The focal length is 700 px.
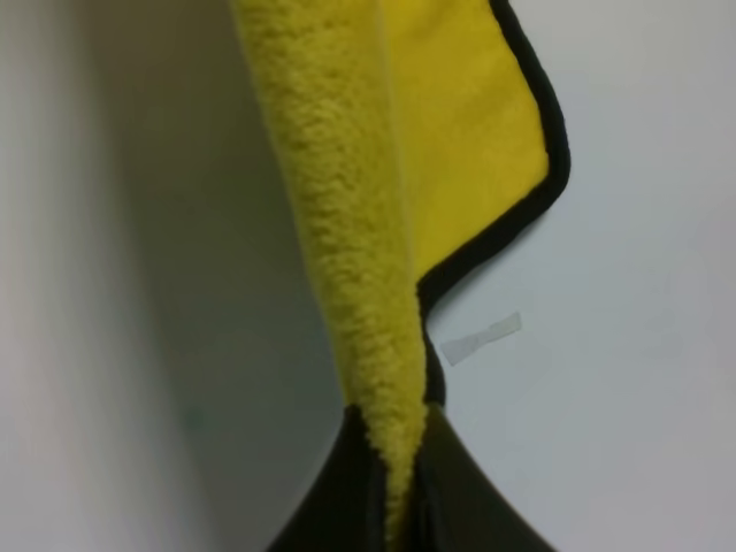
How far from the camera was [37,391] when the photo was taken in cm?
22.0

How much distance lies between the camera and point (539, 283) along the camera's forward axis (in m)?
0.300

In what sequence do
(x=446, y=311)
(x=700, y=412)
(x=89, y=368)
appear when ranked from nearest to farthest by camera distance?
(x=89, y=368), (x=446, y=311), (x=700, y=412)

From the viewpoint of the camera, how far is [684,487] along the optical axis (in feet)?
1.069

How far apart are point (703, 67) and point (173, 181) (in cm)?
26.3

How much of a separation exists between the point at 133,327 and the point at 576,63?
220 mm

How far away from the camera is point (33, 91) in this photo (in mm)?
225

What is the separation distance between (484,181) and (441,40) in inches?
2.11

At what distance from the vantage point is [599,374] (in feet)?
1.015

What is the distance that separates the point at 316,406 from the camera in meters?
0.255

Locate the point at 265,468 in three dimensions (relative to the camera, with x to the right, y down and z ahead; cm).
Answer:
(-3.7, 6.7, 24.7)

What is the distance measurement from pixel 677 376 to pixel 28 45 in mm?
297

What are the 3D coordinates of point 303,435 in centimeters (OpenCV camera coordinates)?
(-2.4, 5.7, 25.3)

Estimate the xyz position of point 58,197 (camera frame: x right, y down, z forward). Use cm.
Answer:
(-10.0, -2.6, 22.6)

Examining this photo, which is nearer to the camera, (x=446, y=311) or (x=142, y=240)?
(x=142, y=240)

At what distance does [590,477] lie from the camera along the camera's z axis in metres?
0.304

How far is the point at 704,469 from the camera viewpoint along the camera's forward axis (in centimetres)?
33.1

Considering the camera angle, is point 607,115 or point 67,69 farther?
point 607,115

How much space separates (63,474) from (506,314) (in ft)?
0.572

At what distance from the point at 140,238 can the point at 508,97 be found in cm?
14.5

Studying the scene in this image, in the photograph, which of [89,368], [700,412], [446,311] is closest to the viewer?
[89,368]

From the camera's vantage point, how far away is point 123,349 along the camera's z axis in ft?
0.759
